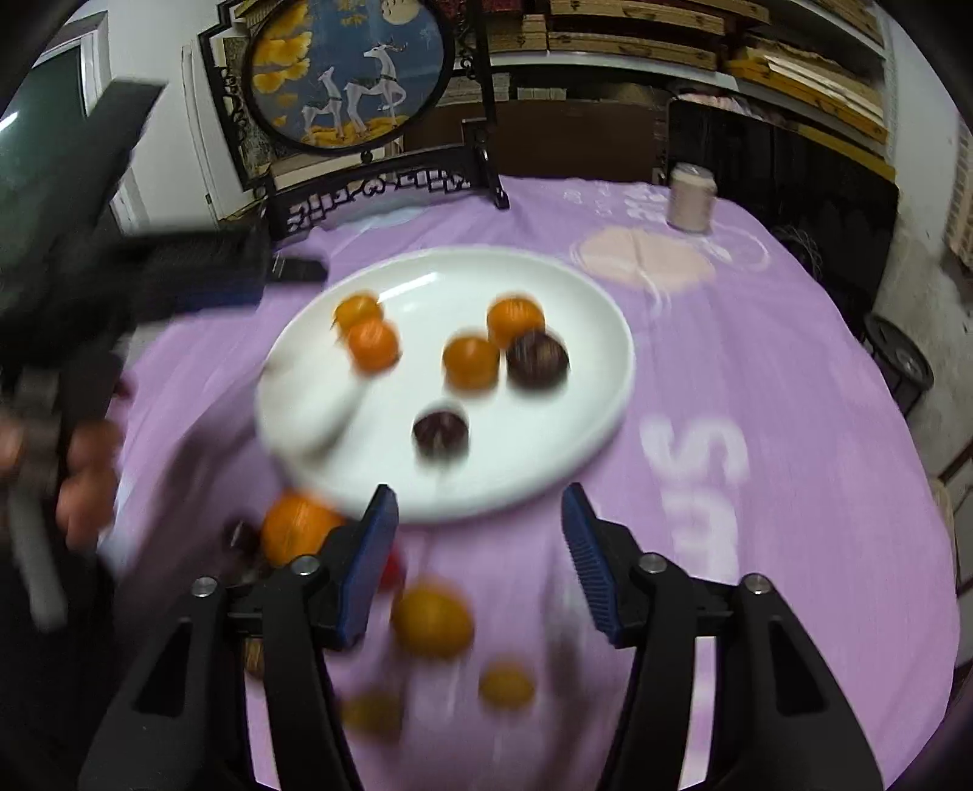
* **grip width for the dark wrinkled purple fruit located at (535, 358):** 0.039 metres
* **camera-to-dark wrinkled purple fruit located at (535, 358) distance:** 0.230 metres
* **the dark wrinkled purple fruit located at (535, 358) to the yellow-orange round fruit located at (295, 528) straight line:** 0.167 metres
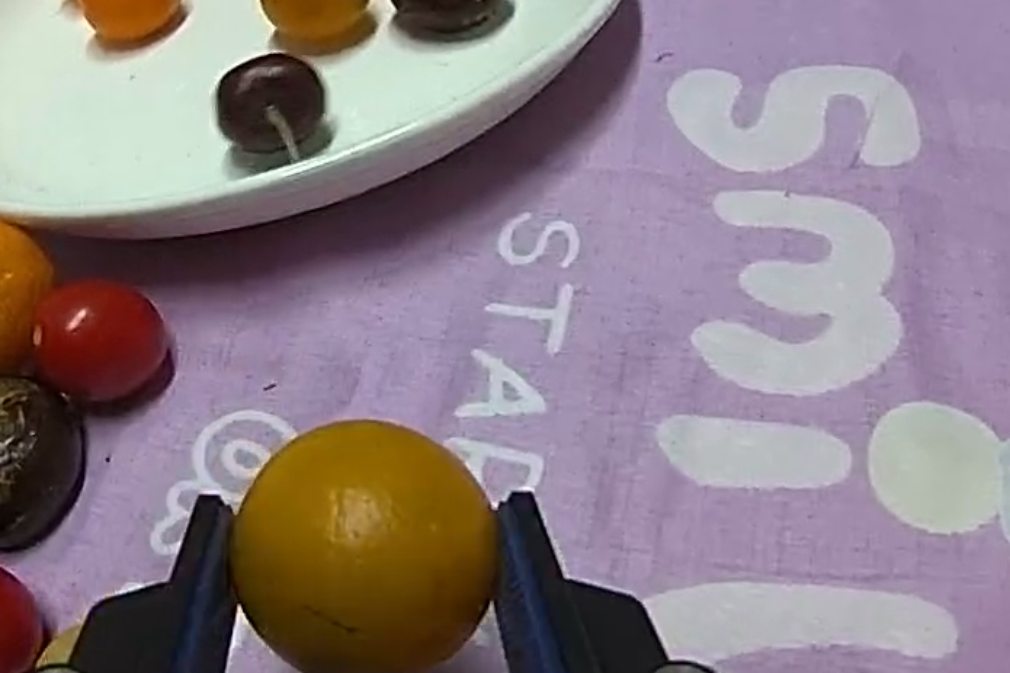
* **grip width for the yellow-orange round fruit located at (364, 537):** 0.034 metres
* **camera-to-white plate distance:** 0.293 metres
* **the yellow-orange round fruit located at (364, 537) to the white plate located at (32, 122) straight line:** 0.239 metres
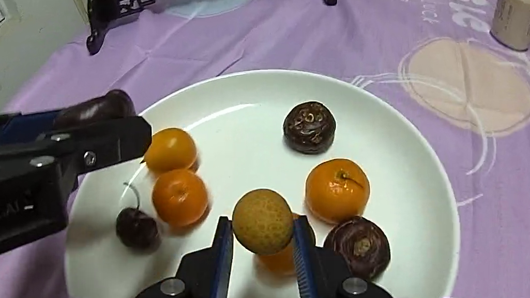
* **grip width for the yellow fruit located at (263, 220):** 0.022 metres
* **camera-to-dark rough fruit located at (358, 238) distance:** 0.171 metres
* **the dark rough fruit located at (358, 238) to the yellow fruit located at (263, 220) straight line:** 0.085 metres
